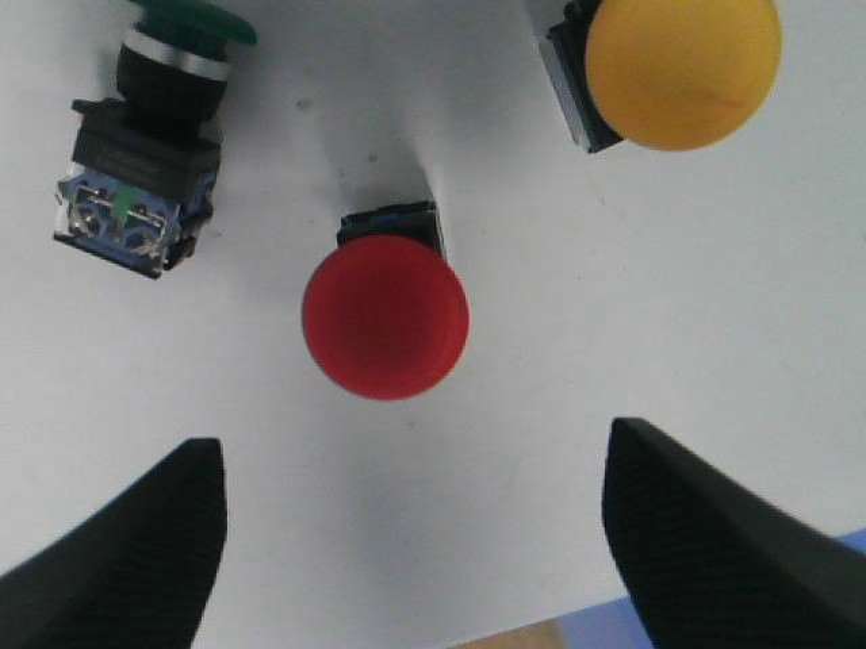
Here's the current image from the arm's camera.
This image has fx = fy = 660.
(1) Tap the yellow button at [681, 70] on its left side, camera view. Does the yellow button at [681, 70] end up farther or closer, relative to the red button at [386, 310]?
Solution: Farther.
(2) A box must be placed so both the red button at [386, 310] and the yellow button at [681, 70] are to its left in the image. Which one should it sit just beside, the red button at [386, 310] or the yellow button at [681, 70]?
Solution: The yellow button.
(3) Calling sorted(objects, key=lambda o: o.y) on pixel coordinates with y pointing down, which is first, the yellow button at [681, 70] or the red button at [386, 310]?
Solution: The yellow button.
